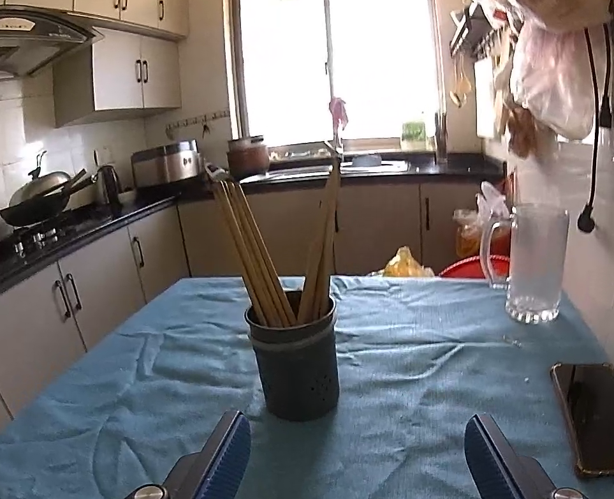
What's the 3D distance the surface at <570, 449> to the phone near <603, 420>? Measure in centimetres. A rough figure will do.
5

I'd like the distance from the camera to the surface at <554, 175>. Measure in centimetres. A rough figure will do.
82

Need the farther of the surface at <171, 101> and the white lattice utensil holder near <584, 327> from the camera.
no white lattice utensil holder visible

Find any wooden chopsticks. Give the pixel, then the depth in centimetres.
<262, 257>, 38 centimetres

